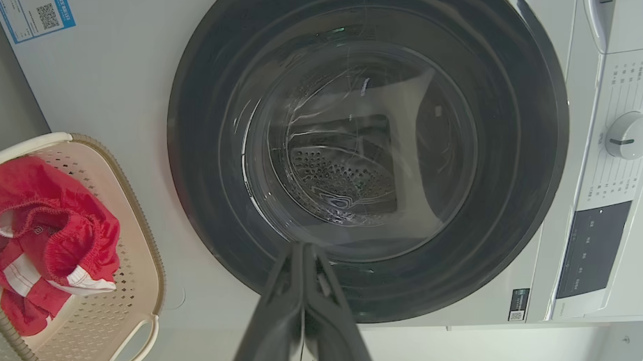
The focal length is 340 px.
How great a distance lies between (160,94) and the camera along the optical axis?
0.415m

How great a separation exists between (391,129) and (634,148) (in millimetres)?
259

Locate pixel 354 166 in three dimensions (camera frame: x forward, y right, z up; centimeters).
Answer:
(48.2, 4.5, 1.8)

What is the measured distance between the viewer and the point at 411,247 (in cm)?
46.9

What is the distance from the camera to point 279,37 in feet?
1.284

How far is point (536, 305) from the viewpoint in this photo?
0.462 m

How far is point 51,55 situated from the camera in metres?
0.399

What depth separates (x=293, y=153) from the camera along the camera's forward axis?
47.7 centimetres

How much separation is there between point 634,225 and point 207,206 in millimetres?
523

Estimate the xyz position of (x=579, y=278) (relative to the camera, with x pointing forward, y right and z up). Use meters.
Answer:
(0.442, 0.340, -0.129)

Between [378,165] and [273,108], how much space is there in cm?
16.0

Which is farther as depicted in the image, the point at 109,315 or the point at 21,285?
the point at 109,315

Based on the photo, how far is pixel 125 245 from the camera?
1.519ft

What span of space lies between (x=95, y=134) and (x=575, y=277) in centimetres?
65.1

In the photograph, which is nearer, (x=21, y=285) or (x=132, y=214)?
(x=21, y=285)

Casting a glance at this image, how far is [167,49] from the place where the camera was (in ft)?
1.306

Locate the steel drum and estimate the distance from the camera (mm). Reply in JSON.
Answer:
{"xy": [341, 175], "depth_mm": 487}
